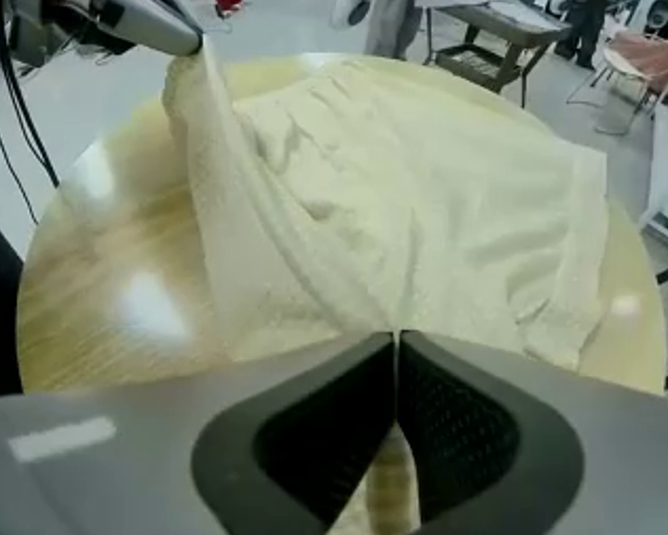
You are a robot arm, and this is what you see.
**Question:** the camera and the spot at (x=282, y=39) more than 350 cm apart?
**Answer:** no

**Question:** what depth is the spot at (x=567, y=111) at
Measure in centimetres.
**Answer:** 172.8 cm

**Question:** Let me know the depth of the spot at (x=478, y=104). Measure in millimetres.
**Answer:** 366 mm

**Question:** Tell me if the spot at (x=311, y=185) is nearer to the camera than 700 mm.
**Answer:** yes

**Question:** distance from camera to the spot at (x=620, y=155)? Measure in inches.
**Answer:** 58.9 in

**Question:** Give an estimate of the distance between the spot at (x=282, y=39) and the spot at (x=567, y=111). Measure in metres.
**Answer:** 2.307 m

